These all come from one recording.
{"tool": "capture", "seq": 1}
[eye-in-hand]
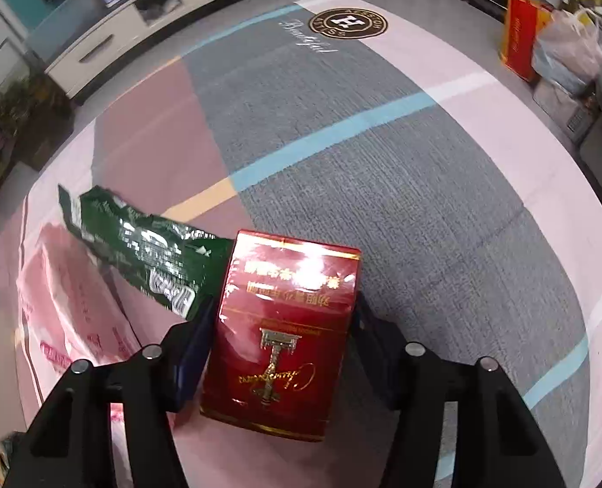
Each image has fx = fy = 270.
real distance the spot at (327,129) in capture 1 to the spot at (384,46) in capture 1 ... 121 millimeters
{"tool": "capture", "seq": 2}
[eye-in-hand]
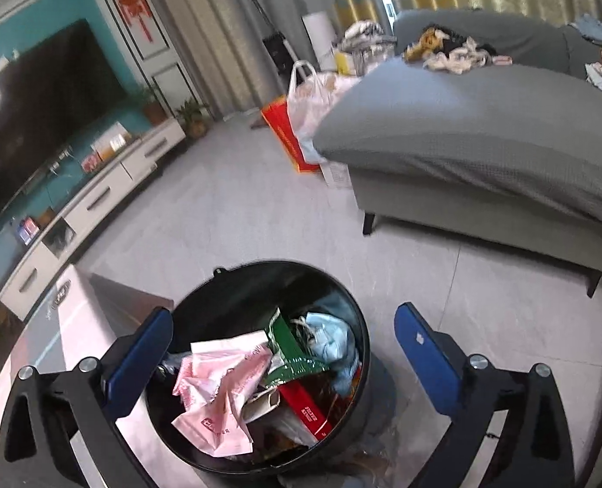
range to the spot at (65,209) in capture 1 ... 124 millimeters
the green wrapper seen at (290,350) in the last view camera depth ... 234 millimeters
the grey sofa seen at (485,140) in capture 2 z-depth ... 354 millimeters
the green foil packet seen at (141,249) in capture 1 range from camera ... 126 millimeters
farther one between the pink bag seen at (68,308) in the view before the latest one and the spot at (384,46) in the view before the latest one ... The spot at (384,46) in the view before the latest one
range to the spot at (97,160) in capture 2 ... 1619 millimeters
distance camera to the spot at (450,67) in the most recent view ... 566 millimeters
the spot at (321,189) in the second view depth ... 1065 millimeters
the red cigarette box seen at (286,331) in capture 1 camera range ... 103 millimeters
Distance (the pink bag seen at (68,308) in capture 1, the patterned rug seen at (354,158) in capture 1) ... 181 millimeters
